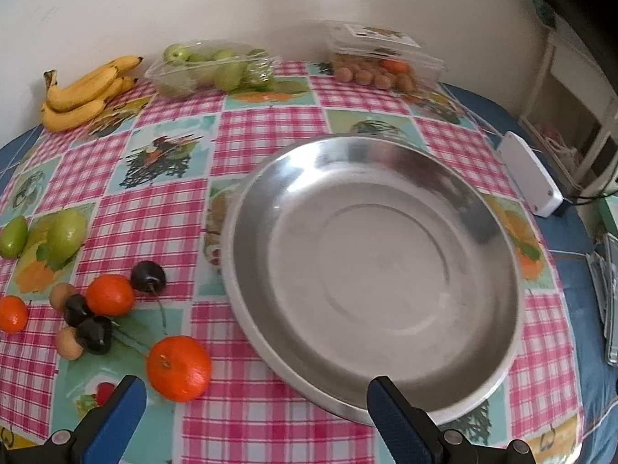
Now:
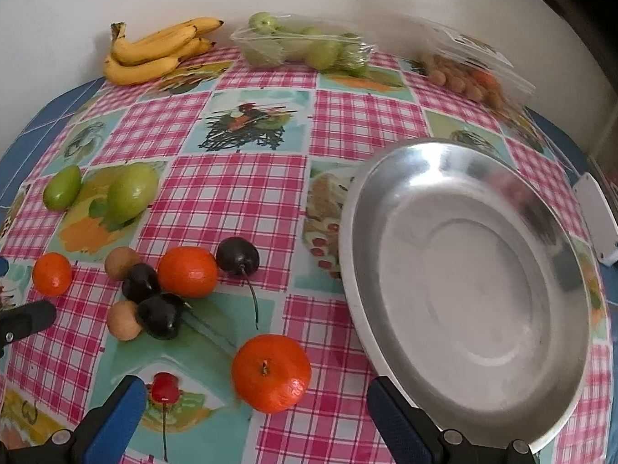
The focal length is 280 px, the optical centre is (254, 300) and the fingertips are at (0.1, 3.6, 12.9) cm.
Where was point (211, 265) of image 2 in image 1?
[126, 287]
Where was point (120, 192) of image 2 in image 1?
[56, 236]
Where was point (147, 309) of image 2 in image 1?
[84, 331]
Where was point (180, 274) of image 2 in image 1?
[102, 298]
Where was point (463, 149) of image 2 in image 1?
[352, 139]
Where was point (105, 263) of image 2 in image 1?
[50, 298]
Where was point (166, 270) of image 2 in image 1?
[91, 296]
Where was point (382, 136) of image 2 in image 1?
[280, 144]
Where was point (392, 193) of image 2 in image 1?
[279, 195]
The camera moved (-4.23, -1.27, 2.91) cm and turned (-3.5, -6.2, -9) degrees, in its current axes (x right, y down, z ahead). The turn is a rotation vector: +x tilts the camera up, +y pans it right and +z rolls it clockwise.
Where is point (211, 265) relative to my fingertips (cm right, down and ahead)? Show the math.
Same point in image 1: (126, 287)
Lens distortion: too large to triangulate
Estimated depth ≈ 16.2 cm
Right of the camera = (x − centre x) × depth / focal length = (211 − 254) × 16.2 / 280 = -2.5 cm
Down from the camera = (y − centre y) × depth / focal length = (265 − 300) × 16.2 / 280 = -2.0 cm
From the fingertips = (right, down, depth) − fingertips = (-2.5, -2.0, 16.2) − (0.1, 3.6, 12.9) = (-2.6, -5.6, 3.3) cm
Between the fingers? no
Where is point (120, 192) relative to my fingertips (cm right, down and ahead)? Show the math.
Same point in image 1: (56, 236)
Lens distortion: too large to triangulate
Estimated depth ≈ 19.3 cm
Right of the camera ≈ -10.7 cm
Down from the camera ≈ -8.7 cm
From the fingertips = (right, down, depth) − fingertips = (-10.7, -8.7, 19.3) − (0.1, 3.6, 12.9) = (-10.8, -12.3, 6.4) cm
Between the fingers? no
